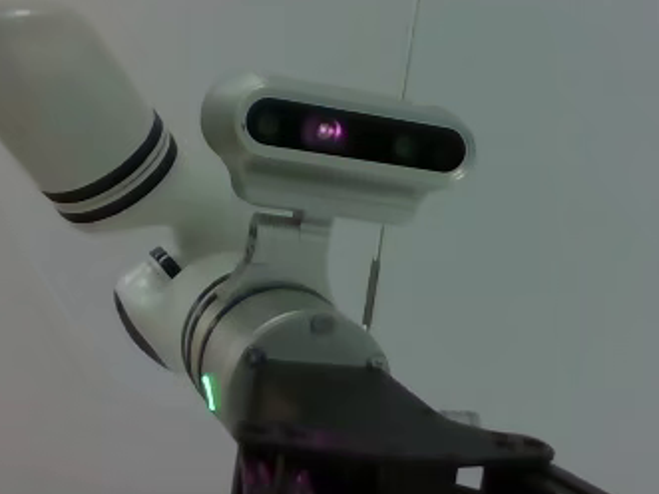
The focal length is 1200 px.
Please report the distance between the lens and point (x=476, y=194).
75.9 centimeters
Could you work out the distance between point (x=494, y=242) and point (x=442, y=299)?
5.0 centimeters
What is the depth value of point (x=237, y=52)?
73.6 centimeters
